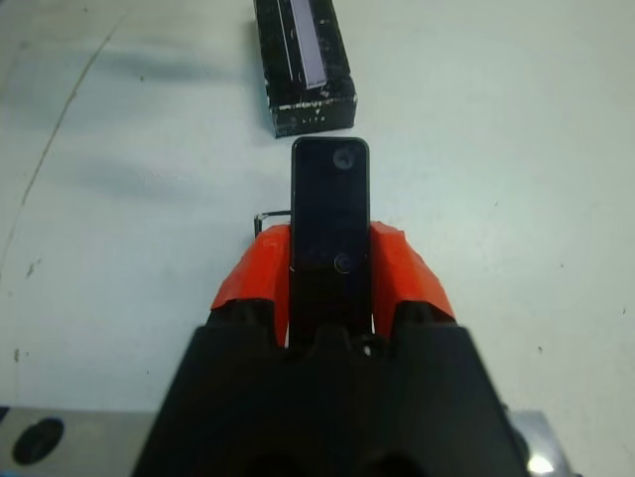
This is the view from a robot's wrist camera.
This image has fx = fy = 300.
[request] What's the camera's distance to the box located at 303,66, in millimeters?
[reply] 183 mm
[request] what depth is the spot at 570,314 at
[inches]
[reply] 6.6 in
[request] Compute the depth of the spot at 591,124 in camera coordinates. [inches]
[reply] 8.0 in
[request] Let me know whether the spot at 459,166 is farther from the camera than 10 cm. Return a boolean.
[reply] True
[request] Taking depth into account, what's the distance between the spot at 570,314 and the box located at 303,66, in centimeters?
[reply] 21.6 cm
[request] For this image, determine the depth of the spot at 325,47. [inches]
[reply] 7.4 in
